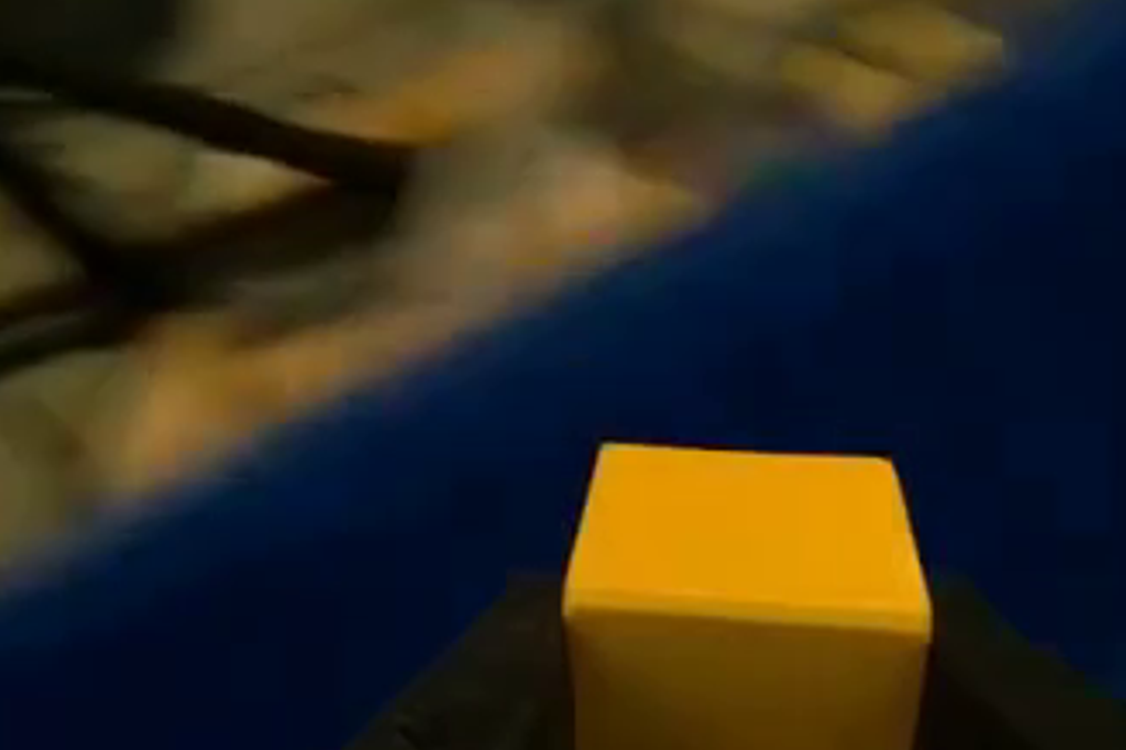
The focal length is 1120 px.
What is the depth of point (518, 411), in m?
0.213
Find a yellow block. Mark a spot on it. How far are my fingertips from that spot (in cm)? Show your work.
Where the fingertips would meet: pixel (732, 630), depth ≈ 10.9 cm
Yellow block: pixel (742, 590), depth ≈ 9.0 cm
Ahead = object depth - fingertip depth = 9.0 - 10.9 = -1.9 cm
Right of the fingertips ≈ -0.1 cm
Down from the fingertips ≈ -0.6 cm
Distance = sqrt(ahead^2 + right^2 + down^2) = sqrt((-1.9)^2 + (-0.1)^2 + (-0.6)^2) = 2.0 cm
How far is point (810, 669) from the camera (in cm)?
9.0
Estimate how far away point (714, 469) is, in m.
0.110
